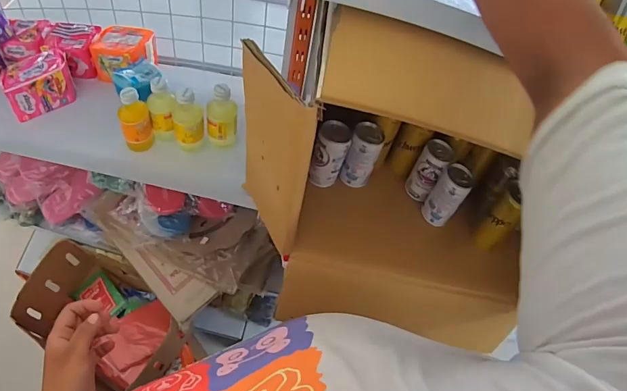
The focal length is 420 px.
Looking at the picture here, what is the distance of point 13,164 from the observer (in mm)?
847

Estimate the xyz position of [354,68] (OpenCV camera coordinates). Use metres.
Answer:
(0.041, -0.115, 0.371)

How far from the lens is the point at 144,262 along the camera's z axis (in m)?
0.859

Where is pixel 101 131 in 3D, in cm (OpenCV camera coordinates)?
(-40.2, -13.0, 72.0)

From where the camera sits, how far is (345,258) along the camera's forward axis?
0.675 m

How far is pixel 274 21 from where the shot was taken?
2.316 feet

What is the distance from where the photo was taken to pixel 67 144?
0.735 m

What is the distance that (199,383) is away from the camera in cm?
27.8

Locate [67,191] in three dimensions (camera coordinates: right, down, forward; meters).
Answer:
(-0.626, -0.015, 0.936)

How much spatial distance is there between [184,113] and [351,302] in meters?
0.411

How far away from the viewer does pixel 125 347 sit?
0.920 meters

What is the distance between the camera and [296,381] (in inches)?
9.65

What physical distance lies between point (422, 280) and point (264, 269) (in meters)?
0.388

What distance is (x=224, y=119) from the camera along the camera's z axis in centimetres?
65.6
